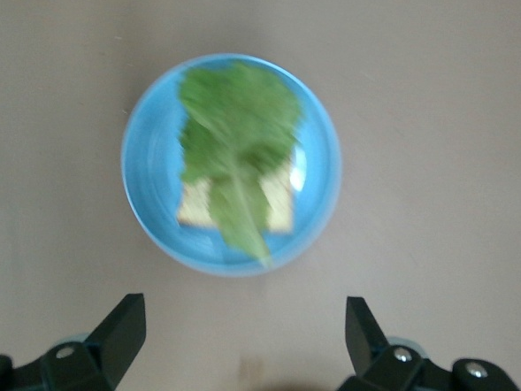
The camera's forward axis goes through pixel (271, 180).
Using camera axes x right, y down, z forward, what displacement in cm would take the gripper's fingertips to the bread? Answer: (-6.4, -2.8, 16.4)
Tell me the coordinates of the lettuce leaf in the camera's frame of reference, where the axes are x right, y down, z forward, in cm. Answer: (-2.3, -5.9, 30.3)
